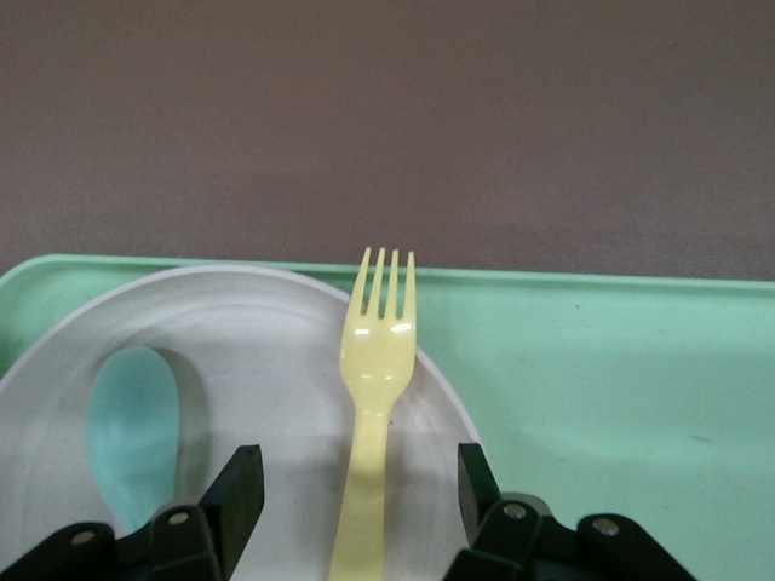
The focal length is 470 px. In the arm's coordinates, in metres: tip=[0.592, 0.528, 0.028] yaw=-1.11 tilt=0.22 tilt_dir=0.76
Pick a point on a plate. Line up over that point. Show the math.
Plate: pixel (268, 352)
Going straight down, the gripper lands at: (361, 459)
Offset right in the picture: about -0.040 m
Offset up in the picture: about 0.038 m
Picture right, in the arm's axes = (cos(yaw), sin(yaw)) = (cos(-1.11), sin(-1.11)) = (0.445, -0.896)
Picture up, in the arm's axes = (-sin(yaw), cos(yaw)) = (0.896, 0.445)
Move = offset right * picture right + offset up * picture up = -0.040 * (0.445, -0.896) + 0.038 * (0.896, 0.445) = (0.016, 0.053) m
New position = tip + move = (0.592, 0.528) + (0.016, 0.053) = (0.608, 0.581) m
Length of the move = sqrt(0.016^2 + 0.053^2) = 0.055 m
Already lined up (within 0.02 m)? 0.055 >= 0.02, so no
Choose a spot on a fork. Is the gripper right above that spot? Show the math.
Fork: pixel (378, 398)
Going straight down, the gripper lands at: (361, 459)
Offset right in the picture: about 0.006 m
Offset up in the picture: about 0.021 m
Picture right, in the arm's axes = (cos(yaw), sin(yaw)) = (cos(-1.11), sin(-1.11)) = (0.445, -0.896)
Picture up, in the arm's axes = (-sin(yaw), cos(yaw)) = (0.896, 0.445)
Move = offset right * picture right + offset up * picture up = 0.006 * (0.445, -0.896) + 0.021 * (0.896, 0.445) = (0.021, 0.004) m
New position = tip + move = (0.592, 0.528) + (0.021, 0.004) = (0.613, 0.532) m
Length of the move = sqrt(0.021^2 + 0.004^2) = 0.021 m
Lined up (within 0.02 m)? 0.021 >= 0.02, so no
